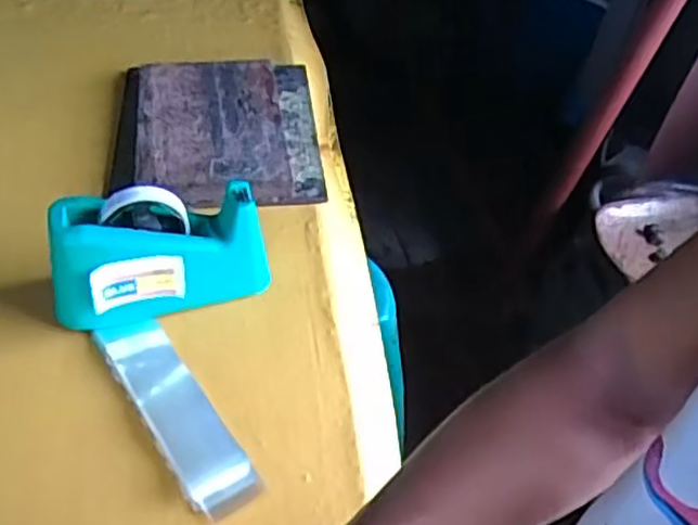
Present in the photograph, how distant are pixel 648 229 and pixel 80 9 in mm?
1024

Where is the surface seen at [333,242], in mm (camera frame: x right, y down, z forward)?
(-19, -24, 874)

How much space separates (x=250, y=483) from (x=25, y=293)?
0.310m

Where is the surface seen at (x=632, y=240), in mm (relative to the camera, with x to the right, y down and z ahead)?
(496, -39, 1290)

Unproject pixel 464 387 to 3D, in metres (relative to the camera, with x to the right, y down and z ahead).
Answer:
(0.288, 0.313, 1.842)

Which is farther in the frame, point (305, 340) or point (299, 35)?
point (299, 35)

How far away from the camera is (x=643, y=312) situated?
338 millimetres

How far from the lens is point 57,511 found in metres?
0.569

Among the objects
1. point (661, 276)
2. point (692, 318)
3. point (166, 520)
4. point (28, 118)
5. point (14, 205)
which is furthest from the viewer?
point (28, 118)

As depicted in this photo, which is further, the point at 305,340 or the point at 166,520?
the point at 305,340

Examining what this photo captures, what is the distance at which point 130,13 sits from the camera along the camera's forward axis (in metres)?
1.145

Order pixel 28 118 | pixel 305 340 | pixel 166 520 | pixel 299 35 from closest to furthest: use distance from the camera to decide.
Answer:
pixel 166 520
pixel 305 340
pixel 28 118
pixel 299 35

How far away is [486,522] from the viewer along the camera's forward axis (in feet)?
1.308

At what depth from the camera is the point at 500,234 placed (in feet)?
6.037

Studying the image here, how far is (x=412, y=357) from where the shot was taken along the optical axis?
1848 millimetres

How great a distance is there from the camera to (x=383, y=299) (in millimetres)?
1122

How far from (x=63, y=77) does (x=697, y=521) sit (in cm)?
101.7

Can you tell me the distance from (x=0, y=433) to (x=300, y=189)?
40.7 cm

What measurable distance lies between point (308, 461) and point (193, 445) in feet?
0.319

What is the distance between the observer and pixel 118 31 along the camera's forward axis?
1115 millimetres

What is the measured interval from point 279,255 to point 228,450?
239mm

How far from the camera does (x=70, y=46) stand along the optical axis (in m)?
1.085

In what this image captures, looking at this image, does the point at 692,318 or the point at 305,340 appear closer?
the point at 692,318
